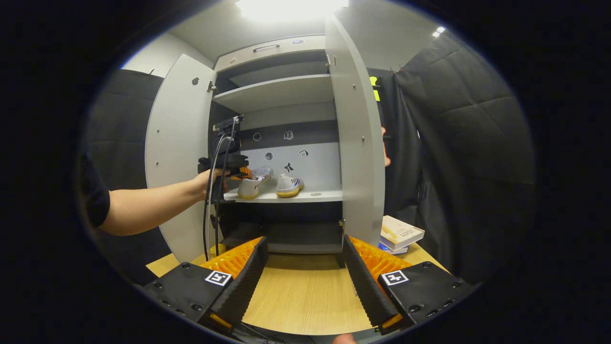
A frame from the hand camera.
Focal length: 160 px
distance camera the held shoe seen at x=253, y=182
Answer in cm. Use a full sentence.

The depth of the held shoe seen at x=253, y=182 is 45.9 centimetres.

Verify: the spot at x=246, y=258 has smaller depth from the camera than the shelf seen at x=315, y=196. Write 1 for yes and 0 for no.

1

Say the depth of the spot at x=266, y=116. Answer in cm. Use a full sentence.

The spot at x=266, y=116 lies at roughly 70.1 centimetres from the camera.

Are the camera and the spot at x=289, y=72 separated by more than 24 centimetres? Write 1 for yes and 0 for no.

1

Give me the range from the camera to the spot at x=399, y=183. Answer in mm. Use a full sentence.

Measured from the camera, the spot at x=399, y=183 is 863 millimetres away.

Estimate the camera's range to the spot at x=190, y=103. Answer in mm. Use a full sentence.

The camera sees the spot at x=190, y=103 at a depth of 340 millimetres.

